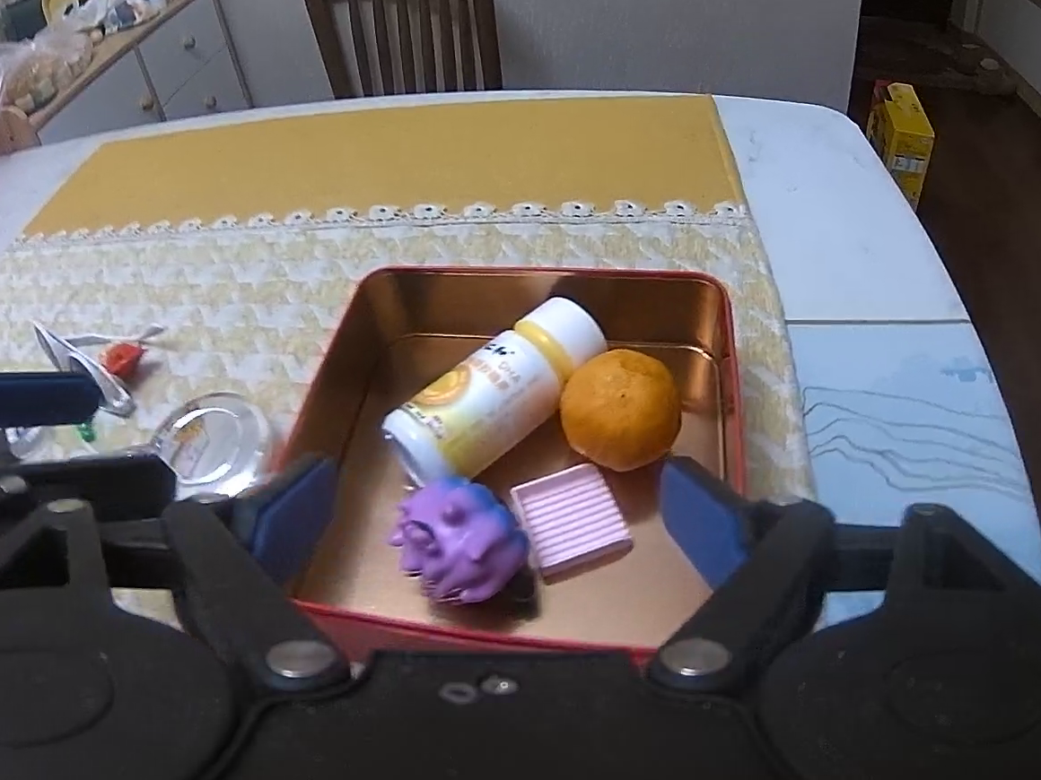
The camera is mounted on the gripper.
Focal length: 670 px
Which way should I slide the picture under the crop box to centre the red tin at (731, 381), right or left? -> left
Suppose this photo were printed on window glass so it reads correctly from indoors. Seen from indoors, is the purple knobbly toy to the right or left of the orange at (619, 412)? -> left
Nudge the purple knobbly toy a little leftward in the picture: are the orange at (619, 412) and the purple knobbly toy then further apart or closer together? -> further apart
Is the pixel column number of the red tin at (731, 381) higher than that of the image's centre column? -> yes
